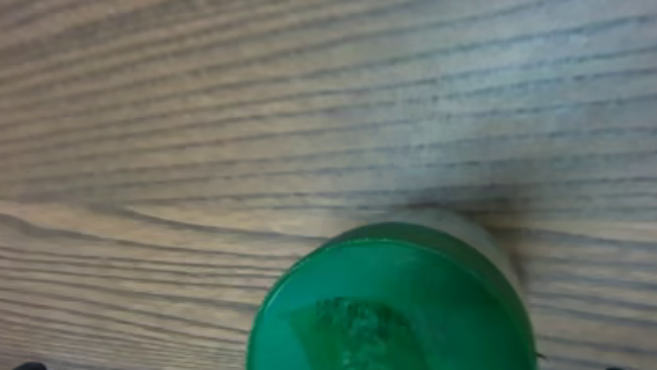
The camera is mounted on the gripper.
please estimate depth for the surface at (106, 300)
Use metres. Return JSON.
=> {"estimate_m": 0.235}
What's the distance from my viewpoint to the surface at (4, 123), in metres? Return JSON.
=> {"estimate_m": 0.249}
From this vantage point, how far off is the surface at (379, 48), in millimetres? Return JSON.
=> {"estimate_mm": 196}
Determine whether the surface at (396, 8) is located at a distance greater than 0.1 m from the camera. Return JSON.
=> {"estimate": true}
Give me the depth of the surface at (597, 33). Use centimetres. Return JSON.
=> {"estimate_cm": 17.4}
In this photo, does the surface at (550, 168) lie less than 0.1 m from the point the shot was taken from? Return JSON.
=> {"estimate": false}
